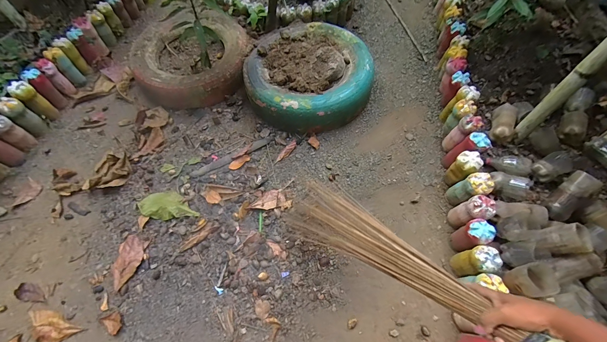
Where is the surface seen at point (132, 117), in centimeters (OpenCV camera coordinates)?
(-91.5, -28.7, 146.9)

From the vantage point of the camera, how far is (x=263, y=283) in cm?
104.0

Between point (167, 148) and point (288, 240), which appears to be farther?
point (167, 148)

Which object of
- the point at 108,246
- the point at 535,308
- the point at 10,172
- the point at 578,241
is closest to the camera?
the point at 535,308

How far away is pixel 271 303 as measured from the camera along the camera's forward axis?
1012mm

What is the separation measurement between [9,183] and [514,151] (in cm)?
234.1

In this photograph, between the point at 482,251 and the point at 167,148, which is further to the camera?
the point at 167,148

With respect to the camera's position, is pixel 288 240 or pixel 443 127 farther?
pixel 443 127

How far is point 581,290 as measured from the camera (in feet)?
2.929

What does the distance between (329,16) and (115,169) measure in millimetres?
1408

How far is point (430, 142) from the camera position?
135.7cm

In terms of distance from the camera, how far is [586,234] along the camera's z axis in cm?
91.0

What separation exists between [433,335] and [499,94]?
45.50 inches

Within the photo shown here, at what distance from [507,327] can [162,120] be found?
1568 millimetres

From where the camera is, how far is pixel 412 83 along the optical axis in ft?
4.987

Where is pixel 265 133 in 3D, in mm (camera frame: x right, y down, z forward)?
(-196, -190, 1398)

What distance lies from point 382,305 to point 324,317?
0.743ft

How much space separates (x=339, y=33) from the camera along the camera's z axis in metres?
1.481

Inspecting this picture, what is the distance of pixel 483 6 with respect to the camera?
1715mm

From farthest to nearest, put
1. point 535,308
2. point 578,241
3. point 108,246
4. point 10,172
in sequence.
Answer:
point 10,172, point 108,246, point 578,241, point 535,308

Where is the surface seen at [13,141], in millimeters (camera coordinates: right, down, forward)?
(-1373, -141, 1301)

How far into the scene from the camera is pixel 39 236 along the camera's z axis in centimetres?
119.8

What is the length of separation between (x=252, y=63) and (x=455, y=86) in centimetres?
100.3
